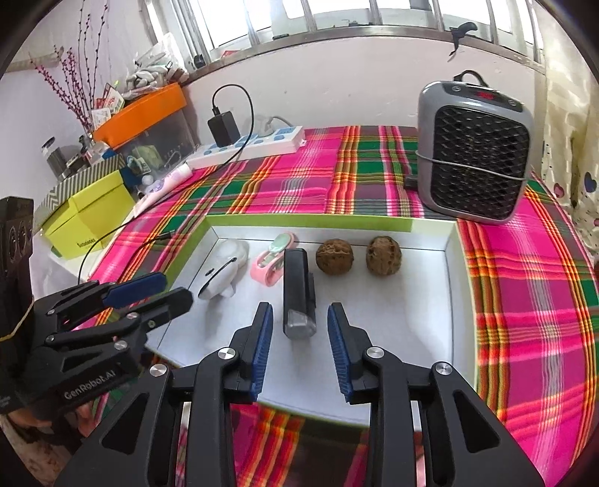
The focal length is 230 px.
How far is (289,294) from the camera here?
0.499 ft

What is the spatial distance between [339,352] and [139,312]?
11.7 centimetres

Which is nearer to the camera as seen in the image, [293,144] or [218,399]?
[218,399]

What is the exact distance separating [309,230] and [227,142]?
320 millimetres

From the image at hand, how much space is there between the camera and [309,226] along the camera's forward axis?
19.9 cm

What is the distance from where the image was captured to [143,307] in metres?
0.115

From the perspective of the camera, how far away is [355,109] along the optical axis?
0.433 metres

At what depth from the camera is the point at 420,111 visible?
0.498ft

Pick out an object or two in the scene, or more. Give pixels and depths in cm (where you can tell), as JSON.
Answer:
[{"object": "grey heater", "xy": [476, 150], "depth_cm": 13.2}, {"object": "black rectangular block", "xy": [298, 292], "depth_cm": 15.3}, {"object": "pink nail clipper", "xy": [275, 259], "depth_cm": 18.6}, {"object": "yellow-green box", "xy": [86, 221]}]

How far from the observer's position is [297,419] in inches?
4.62

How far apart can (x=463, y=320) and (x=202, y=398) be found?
0.483 feet

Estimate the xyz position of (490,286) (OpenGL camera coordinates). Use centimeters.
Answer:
(15.9, -2.9, -13.9)

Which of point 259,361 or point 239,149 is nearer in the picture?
point 259,361

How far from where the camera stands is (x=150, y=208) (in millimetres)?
373

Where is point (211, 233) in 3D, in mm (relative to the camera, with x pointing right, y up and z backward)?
(-95, 20, -242)

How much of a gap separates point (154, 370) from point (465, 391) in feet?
0.345

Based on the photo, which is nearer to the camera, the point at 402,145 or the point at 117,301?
the point at 117,301

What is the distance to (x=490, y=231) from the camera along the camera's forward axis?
17.1cm
